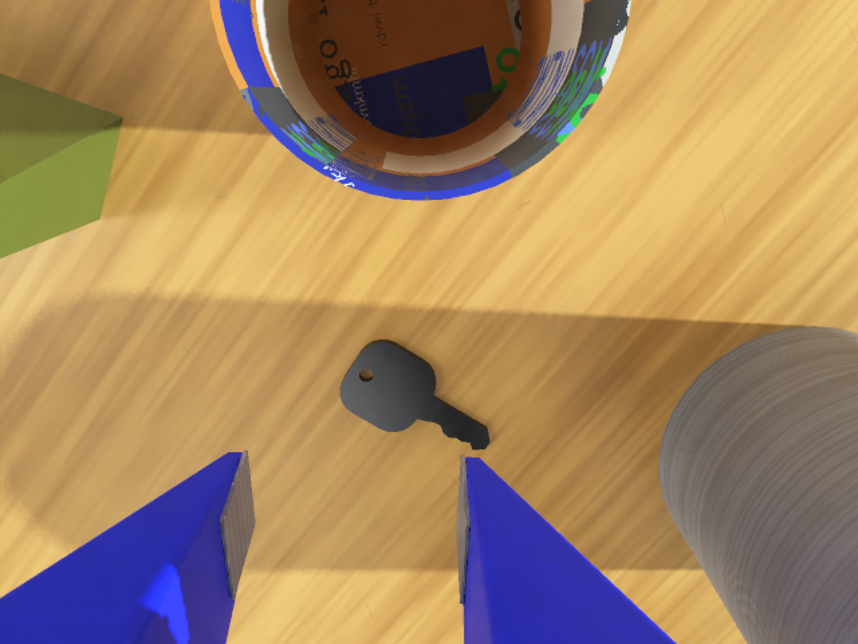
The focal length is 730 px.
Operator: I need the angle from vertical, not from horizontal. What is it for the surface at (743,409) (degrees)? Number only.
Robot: 0
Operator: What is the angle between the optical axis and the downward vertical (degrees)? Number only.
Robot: 17
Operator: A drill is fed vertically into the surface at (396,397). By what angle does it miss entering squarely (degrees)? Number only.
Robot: 0
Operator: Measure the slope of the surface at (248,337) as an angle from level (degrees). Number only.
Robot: 0
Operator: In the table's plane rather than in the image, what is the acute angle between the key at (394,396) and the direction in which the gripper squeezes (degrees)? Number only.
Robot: 31
